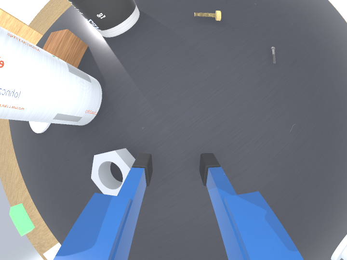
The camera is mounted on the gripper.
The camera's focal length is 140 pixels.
**Question:** For a student exercise: find the displacement, in the gripper frame, from the fingertips to the cube.
**Answer:** 12.0 cm to the left, 11.4 cm up, 2.8 cm forward

**Question:** For a student exercise: find the displacement, in the gripper frame, from the fingertips to the bolt at pixel x=273, y=54.
**Answer:** 10.1 cm to the right, 10.1 cm up, 2.5 cm forward

